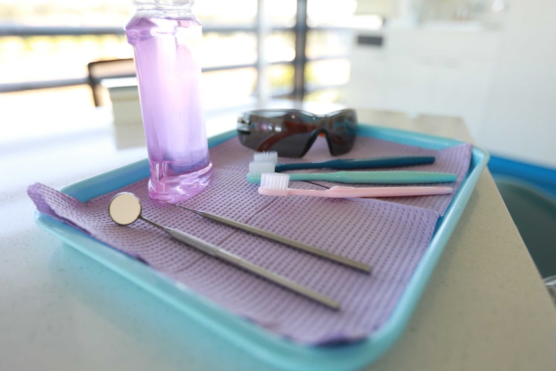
> Which is nearer to us in this shot, the sunglasses at (297, 131) or the pink toothbrush at (342, 192)? Reply in plain English.
The pink toothbrush is closer to the camera.
> The pink toothbrush at (342, 192) — how long is it? (in inches) No need to be exact. Reply in plain English.
6 in, roughly.
> Whats the length of the teal toothbrush at (355, 175)
(in inches) No need to be exact. Reply in plain English.
7 in end to end.
